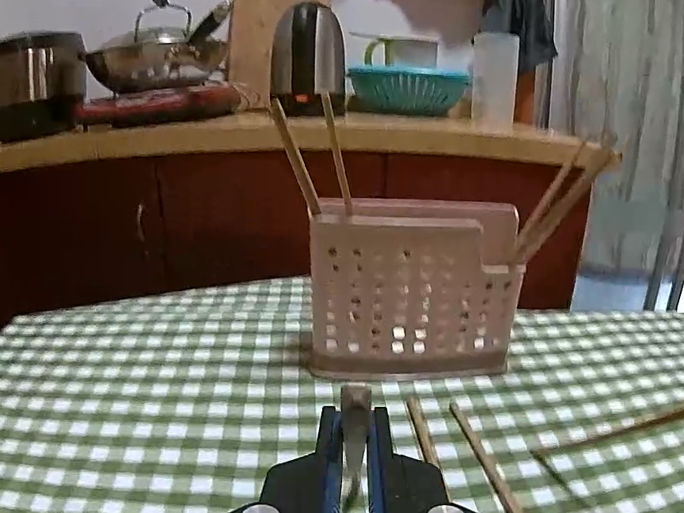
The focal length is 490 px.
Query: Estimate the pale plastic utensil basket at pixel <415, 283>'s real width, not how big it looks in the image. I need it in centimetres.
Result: 17.8 cm
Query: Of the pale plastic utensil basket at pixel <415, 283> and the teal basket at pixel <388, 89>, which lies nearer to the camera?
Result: the pale plastic utensil basket
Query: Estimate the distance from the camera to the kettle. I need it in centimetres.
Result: 78.7 cm
